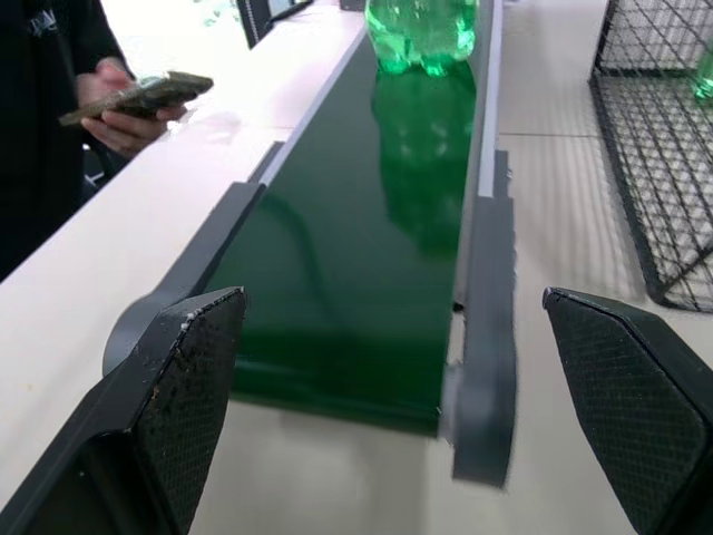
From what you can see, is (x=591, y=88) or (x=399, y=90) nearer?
(x=399, y=90)

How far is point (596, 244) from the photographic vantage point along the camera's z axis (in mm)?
231

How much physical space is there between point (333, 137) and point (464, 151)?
6.1cm

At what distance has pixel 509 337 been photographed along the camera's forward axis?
0.368 ft

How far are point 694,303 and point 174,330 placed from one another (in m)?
0.22

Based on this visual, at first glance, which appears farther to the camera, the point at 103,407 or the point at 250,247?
the point at 250,247

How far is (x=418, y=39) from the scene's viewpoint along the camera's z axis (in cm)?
23.7

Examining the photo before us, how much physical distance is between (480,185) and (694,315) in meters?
0.12

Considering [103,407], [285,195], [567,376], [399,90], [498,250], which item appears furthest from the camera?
[399,90]

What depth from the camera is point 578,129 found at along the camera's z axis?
1.024 feet

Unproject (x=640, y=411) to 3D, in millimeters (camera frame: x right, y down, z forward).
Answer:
(44, 22, 67)

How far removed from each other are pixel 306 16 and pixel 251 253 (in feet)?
1.73

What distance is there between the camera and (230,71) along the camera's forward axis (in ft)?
1.51

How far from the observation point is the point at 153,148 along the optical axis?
357 millimetres

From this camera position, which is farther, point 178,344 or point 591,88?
point 591,88

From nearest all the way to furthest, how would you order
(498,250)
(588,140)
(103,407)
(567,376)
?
(103,407), (567,376), (498,250), (588,140)

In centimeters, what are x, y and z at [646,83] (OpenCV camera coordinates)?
(22.2, -14.3, 33.4)

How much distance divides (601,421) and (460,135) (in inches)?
5.67

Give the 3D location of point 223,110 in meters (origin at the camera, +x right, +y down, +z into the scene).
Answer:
(-0.120, -0.142, 0.393)

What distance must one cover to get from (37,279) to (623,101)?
41.3 centimetres

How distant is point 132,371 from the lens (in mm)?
63

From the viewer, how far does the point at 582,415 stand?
3.41 inches

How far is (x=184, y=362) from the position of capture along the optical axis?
69 millimetres
